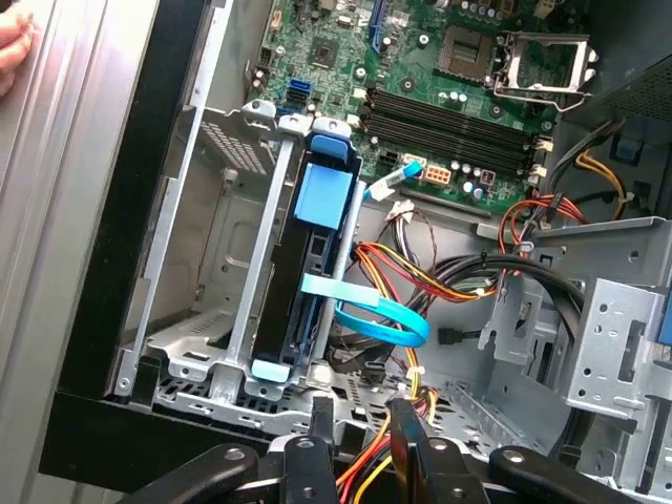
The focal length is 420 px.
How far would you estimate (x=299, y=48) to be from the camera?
0.34 m

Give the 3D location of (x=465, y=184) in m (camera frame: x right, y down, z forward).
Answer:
(0.104, -0.059, 0.332)

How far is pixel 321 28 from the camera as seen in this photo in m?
0.34

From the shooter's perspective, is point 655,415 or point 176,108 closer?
point 176,108

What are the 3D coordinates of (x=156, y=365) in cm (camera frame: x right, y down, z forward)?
(-7.6, 4.6, 17.6)

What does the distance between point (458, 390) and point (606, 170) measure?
192 millimetres

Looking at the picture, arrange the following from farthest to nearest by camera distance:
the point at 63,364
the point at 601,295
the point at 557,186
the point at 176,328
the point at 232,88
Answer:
the point at 557,186, the point at 232,88, the point at 176,328, the point at 601,295, the point at 63,364

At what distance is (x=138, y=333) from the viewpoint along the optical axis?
178 millimetres

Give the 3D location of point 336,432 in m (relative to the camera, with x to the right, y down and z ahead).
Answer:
(0.000, 0.076, 0.181)

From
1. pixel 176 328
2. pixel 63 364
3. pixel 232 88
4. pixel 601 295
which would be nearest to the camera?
pixel 63 364

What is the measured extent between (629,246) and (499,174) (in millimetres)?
135

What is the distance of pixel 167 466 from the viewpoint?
172 millimetres

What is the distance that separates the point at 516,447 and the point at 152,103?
181 millimetres

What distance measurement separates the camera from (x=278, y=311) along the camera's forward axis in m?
0.20

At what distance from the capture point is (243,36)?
0.943 feet

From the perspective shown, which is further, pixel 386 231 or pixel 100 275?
pixel 386 231

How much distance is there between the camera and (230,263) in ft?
1.13

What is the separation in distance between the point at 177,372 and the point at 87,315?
0.148ft

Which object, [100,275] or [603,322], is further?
[603,322]

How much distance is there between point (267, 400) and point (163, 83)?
0.479 feet

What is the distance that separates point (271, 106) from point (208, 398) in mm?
136

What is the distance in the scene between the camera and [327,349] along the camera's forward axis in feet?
0.99

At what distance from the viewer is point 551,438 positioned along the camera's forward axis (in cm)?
24.8
